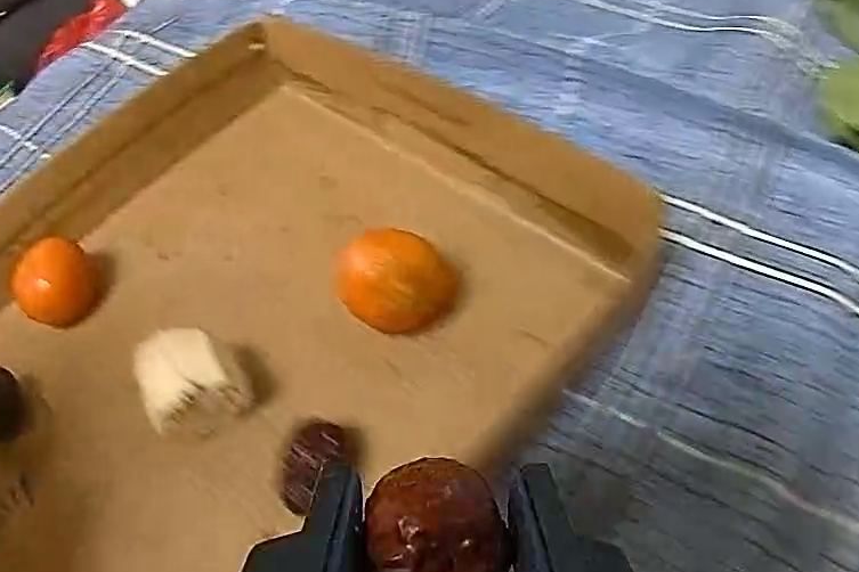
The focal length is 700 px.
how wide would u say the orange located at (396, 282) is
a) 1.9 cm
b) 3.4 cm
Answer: b
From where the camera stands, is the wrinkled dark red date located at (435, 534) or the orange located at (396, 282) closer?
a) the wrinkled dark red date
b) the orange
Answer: a
